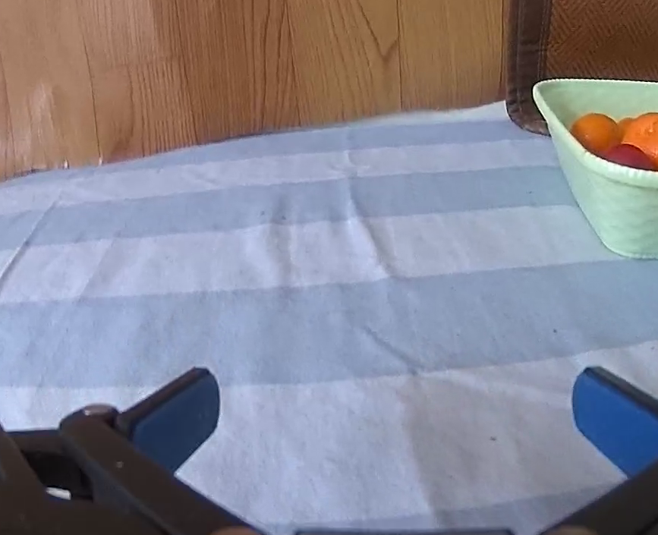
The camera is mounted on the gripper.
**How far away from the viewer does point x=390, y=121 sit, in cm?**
47.0 cm

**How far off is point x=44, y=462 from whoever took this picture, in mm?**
86 mm

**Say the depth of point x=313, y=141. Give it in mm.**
442 mm

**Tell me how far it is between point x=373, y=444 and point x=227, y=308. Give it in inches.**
4.0 in

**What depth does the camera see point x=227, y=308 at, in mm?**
253 mm

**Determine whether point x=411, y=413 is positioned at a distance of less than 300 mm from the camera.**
yes

